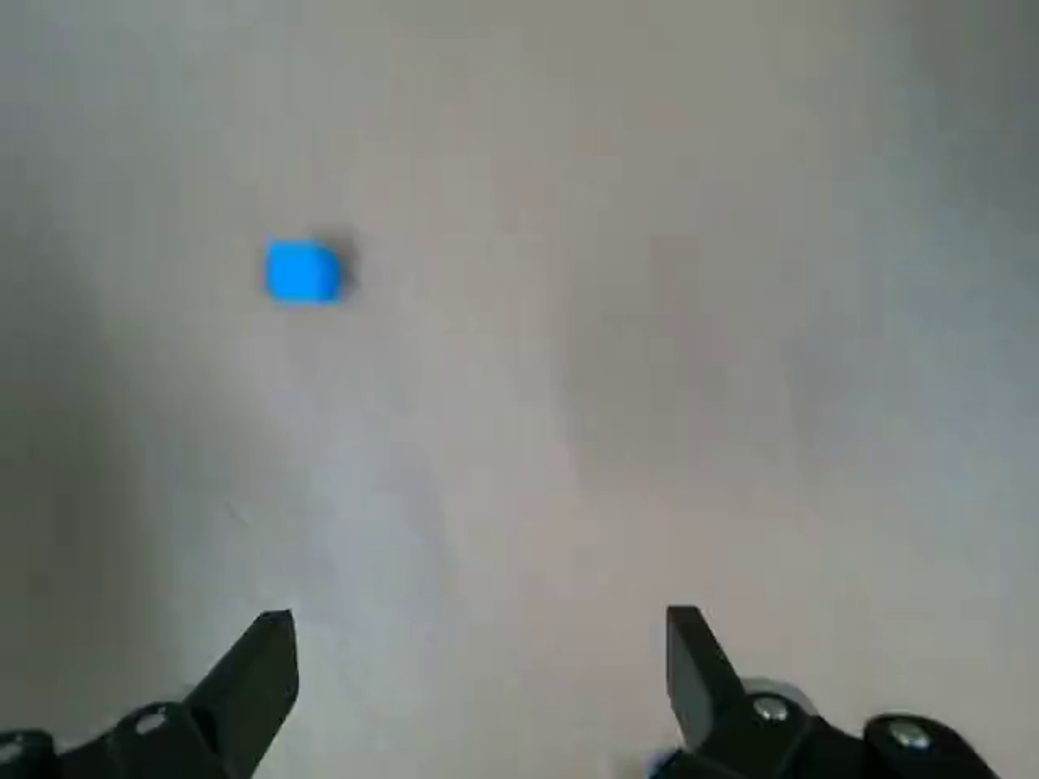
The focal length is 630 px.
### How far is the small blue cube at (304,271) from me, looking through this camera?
238 millimeters.

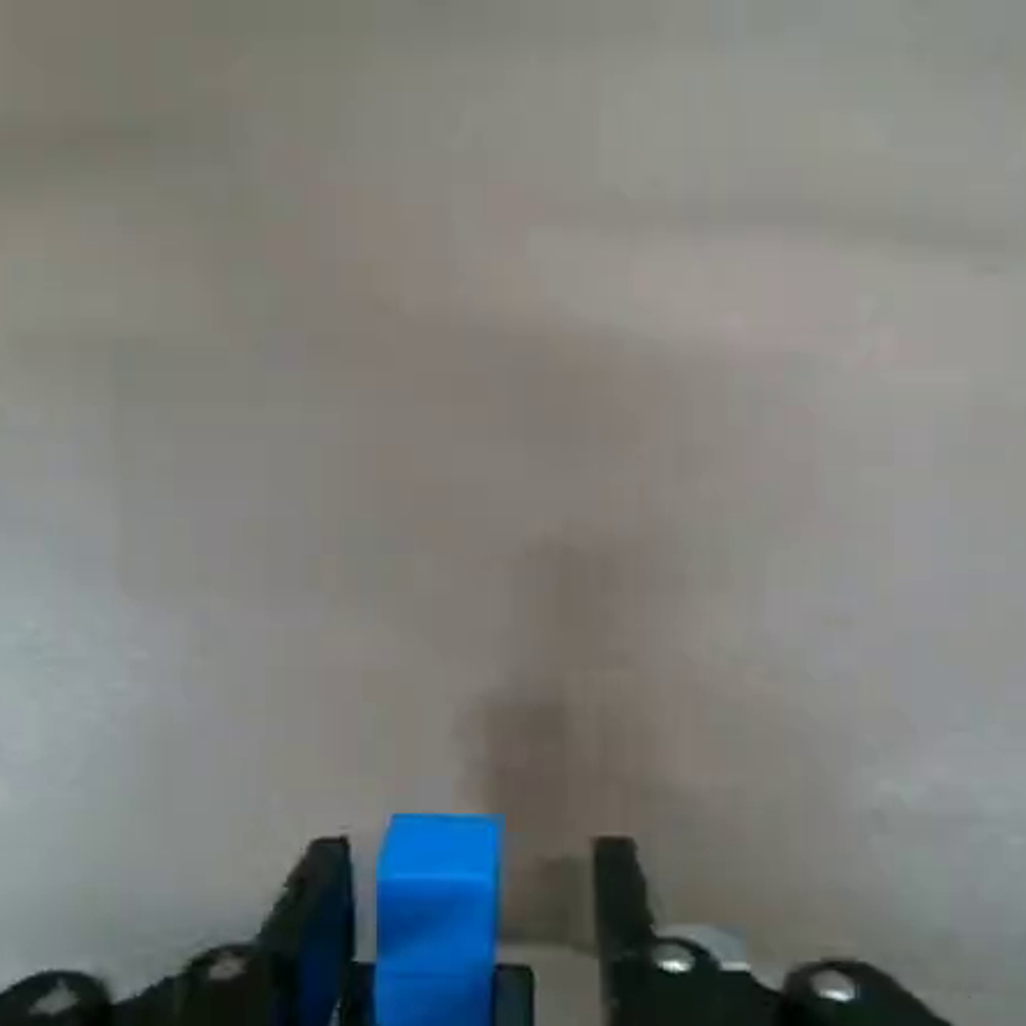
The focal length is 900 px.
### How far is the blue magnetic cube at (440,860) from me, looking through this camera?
126 millimeters.

